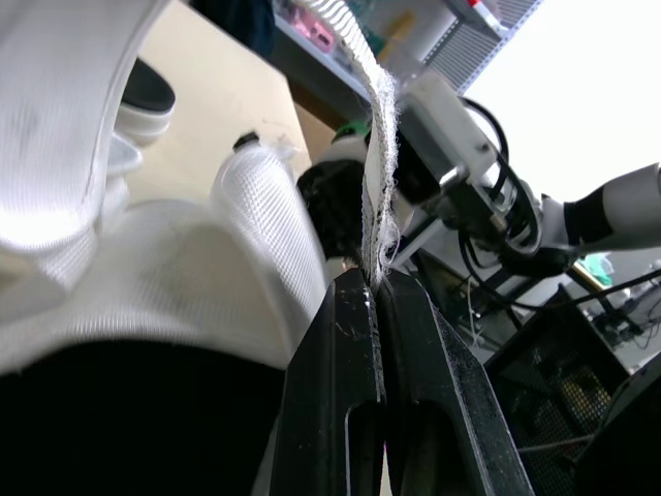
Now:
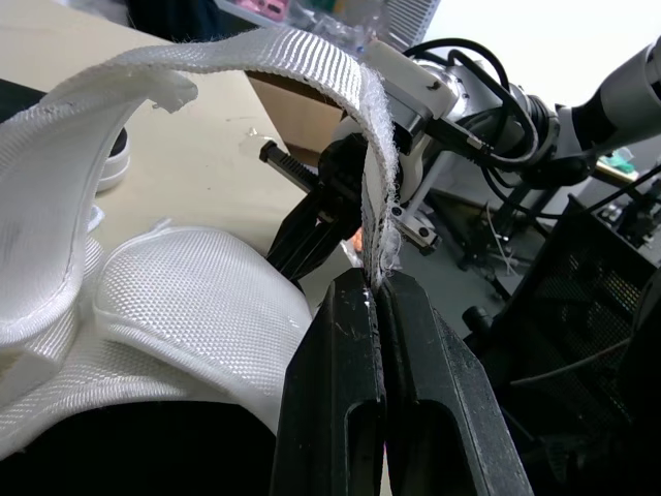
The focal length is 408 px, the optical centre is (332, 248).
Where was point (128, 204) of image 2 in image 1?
[158, 164]
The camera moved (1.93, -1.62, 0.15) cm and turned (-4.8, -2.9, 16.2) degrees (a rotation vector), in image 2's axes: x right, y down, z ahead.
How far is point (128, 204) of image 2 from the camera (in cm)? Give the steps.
In image 1: (158, 164)
Lens distortion: small
Corrected for the turn = (158, 164) rotated by (4.8, 2.9, -16.2) degrees = (158, 180)
Shift in x = 158 - 128 = 30 px
Pixels from centre = 158 - 332 = -174 px
Depth = (focal length * move right - pixels from centre * move ahead) / shift = (408 * 1.93 - (-174) * 0.15) / 30 = (787.44 - (-26.1)) / 30 = 813.54 / 30 = 27.1 cm
